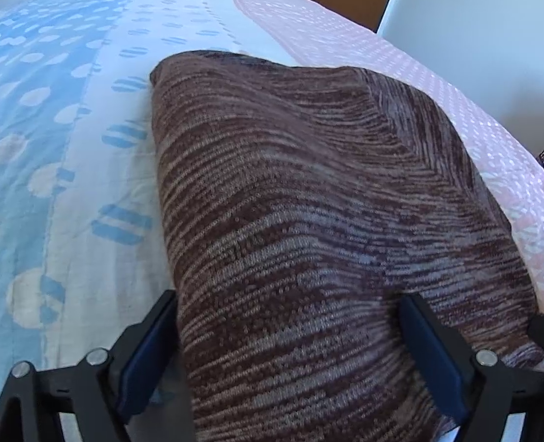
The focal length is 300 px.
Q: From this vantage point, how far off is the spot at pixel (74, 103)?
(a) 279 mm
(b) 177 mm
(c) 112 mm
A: b
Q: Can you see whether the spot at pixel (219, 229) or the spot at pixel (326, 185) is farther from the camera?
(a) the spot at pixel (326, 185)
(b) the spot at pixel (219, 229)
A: a
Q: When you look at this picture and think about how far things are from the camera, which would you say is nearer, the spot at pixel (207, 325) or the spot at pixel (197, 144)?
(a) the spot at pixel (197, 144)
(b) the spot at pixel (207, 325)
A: b
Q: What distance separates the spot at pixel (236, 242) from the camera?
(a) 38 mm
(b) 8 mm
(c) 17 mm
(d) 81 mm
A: d
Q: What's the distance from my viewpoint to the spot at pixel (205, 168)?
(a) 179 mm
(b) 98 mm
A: b
